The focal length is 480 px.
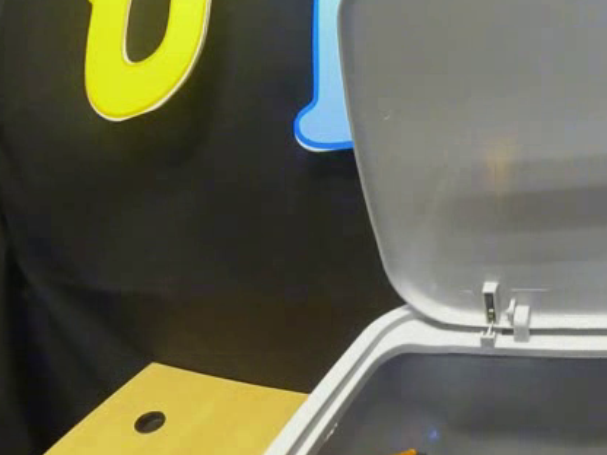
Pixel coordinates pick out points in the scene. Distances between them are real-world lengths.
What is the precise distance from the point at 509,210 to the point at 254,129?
0.364m

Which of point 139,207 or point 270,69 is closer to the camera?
point 270,69

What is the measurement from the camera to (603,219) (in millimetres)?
155

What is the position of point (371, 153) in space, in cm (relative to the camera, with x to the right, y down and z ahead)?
(2.8, -3.6, 19.7)

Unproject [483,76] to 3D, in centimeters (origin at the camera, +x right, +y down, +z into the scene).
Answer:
(6.2, -6.6, 15.8)

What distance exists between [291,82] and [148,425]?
1.712 ft

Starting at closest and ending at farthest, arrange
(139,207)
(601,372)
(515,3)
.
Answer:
(515,3)
(601,372)
(139,207)

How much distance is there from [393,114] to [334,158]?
0.267 m

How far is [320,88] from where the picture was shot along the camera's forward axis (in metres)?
0.433

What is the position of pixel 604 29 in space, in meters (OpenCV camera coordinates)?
(0.095, -0.083, 0.125)

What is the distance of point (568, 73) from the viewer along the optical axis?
140 mm

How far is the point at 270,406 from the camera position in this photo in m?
0.579

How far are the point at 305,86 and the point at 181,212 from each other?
0.244 metres

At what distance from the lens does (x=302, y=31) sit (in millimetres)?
434

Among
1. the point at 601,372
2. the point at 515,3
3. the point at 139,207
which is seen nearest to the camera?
the point at 515,3

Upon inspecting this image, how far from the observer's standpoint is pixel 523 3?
137mm

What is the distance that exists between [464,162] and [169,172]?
46.9cm

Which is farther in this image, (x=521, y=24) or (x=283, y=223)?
(x=283, y=223)

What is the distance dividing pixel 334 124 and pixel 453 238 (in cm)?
26.5

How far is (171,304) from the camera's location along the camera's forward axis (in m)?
0.658

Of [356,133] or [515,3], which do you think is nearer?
[515,3]

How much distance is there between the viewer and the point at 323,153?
1.495 ft

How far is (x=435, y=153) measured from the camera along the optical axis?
18.2 cm
